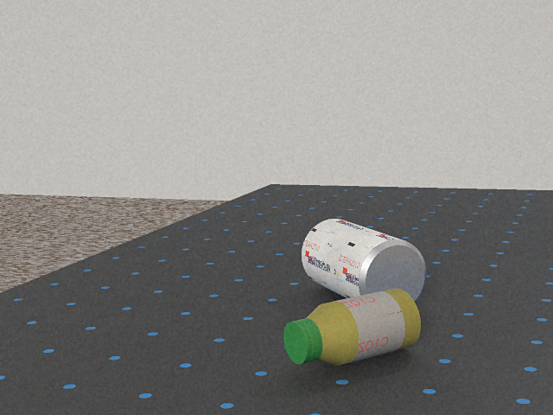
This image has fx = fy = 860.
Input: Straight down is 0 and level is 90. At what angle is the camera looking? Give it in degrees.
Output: 80 degrees
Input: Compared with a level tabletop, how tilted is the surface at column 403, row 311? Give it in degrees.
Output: 58 degrees
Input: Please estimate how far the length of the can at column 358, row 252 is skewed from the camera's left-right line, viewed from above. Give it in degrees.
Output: 67 degrees
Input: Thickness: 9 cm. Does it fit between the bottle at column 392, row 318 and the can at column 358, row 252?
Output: No
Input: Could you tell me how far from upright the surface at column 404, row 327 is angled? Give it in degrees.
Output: 3 degrees
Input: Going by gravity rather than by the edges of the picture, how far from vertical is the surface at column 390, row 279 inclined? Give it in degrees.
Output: 0 degrees
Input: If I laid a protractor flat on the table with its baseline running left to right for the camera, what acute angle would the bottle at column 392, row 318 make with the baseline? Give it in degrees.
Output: 32 degrees
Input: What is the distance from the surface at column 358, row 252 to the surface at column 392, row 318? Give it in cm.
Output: 12 cm
